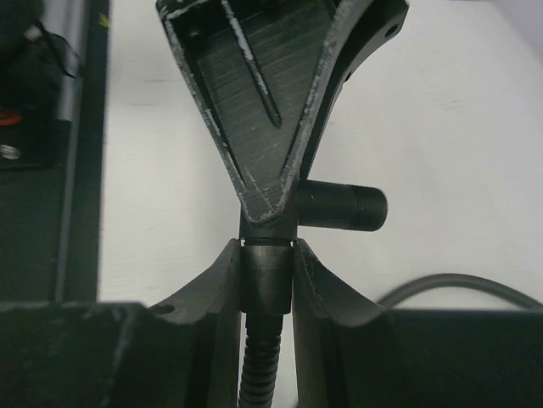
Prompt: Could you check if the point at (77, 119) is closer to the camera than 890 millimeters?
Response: Yes.

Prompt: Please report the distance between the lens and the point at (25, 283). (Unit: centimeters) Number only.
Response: 27.7

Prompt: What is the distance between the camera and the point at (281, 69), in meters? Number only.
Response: 0.118

